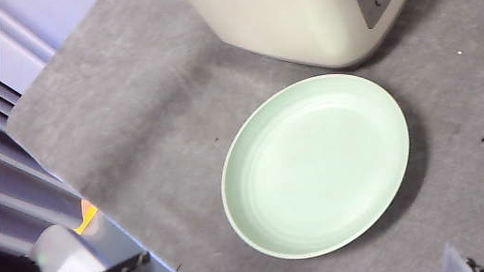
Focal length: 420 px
### Does the straight-line distance between the gripper's fingertips and the plate located at [316, 161] exceed 220 millimeters?
a. No
b. Yes
b

### The gripper should line up with the toaster. Does that mean moving down or up in the image?
a. up
b. down
a

### Is it true that advancing the gripper 150 millimeters would make its fingertips overshoot the toaster?
a. Yes
b. No
b

### gripper close to the toaster: should it move right or left to line up?
a. left
b. right
b

